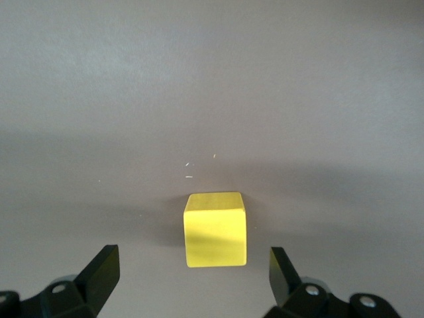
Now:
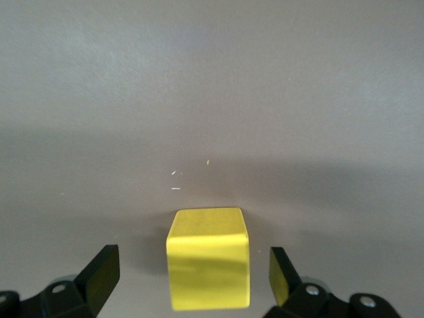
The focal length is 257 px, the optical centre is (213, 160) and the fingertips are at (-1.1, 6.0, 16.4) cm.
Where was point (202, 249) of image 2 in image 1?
[210, 220]
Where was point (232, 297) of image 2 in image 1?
[233, 258]
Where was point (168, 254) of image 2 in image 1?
[185, 223]
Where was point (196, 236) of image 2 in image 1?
[206, 210]
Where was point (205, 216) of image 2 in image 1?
[212, 197]
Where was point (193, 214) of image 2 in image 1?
[202, 196]
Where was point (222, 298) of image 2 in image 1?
[226, 258]
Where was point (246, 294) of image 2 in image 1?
[243, 255]
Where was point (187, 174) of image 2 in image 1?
[198, 165]
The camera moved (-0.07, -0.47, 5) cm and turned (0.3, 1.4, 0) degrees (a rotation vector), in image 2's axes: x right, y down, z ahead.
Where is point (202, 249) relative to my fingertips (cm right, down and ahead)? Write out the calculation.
In image 1: (210, 220)
Lens distortion: small
With the camera's turn undone = (210, 220) rotated by (-0.3, -1.4, 0) degrees = (204, 221)
Disparity in y = 221 - 249 = -28 px
Pixels from centre = 221 - 160 = 61 px
Depth = (focal length * move down - pixels from centre * move ahead) / disparity = (257 * (-0.47) - 61 * 5) / (-28) = (-120.79 - 305) / (-28) = -425.79 / (-28) = 15.2 cm
Right of the camera = (x - centre x) * depth / focal length = (202 - 213) * 15.2 / 257 = -0.7 cm
Down from the camera = (y - centre y) * depth / focal length = (249 - 160) * 15.2 / 257 = 5.3 cm
Offset = (right, down, depth) - fingertips = (-0.7, 5.3, 15.2) - (-1.1, 6.0, 16.4) = (0.4, -0.7, -1.2) cm
Would closing now pinch that exact spot? yes
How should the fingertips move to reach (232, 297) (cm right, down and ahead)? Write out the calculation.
In image 1: (233, 258)
Lens distortion: small
With the camera's turn undone = (233, 258) rotated by (-0.3, -1.4, 0) degrees = (227, 259)
Disparity in y = 259 - 297 = -38 px
Pixels from centre = 259 - 160 = 99 px
Depth = (focal length * move down - pixels from centre * move ahead) / disparity = (257 * (-0.47) - 99 * 5) / (-38) = (-120.79 - 495) / (-38) = -615.79 / (-38) = 16.2 cm
Right of the camera ~ 1.2 cm
Down from the camera ~ 8.8 cm
Offset = (right, down, depth) - fingertips = (1.2, 8.8, 16.2) - (-1.1, 6.0, 16.4) = (2.3, 2.8, -0.2) cm
Would closing now pinch that exact spot? no
